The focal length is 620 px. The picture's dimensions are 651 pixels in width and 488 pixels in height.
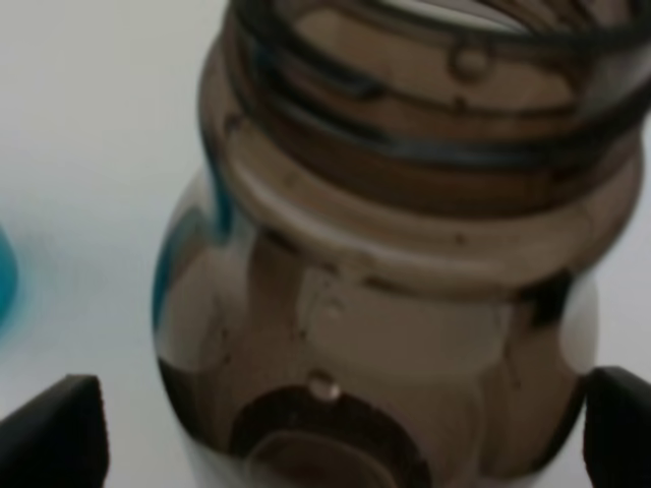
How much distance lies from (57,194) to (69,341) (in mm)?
80

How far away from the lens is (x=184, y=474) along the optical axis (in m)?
0.236

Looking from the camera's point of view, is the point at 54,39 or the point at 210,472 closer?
the point at 210,472

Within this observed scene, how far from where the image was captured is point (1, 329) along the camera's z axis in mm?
258

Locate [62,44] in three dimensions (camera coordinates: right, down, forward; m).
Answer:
(-0.152, -0.115, 0.359)

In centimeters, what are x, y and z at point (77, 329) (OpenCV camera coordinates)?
(-10.5, 3.6, 26.3)

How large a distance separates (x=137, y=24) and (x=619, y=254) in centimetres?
30.6

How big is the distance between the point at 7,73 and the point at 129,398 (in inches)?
7.98

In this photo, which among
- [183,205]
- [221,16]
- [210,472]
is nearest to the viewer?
[210,472]

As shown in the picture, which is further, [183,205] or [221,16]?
[221,16]

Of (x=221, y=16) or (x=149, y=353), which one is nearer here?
(x=149, y=353)

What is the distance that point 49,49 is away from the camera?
355mm

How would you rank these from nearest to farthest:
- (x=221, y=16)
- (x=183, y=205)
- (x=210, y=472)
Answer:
1. (x=210, y=472)
2. (x=183, y=205)
3. (x=221, y=16)

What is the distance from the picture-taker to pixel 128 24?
14.81 inches

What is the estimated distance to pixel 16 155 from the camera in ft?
1.018

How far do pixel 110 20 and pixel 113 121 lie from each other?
0.275 ft

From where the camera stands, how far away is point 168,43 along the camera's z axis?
37.3 centimetres

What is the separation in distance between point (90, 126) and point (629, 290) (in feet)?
0.953

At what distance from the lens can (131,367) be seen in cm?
25.7

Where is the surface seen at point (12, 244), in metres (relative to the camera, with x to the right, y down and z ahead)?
(-0.142, 0.000, 0.282)

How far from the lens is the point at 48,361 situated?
0.831 feet

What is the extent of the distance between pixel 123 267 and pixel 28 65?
0.477 ft

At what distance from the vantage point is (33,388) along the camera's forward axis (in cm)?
24.6
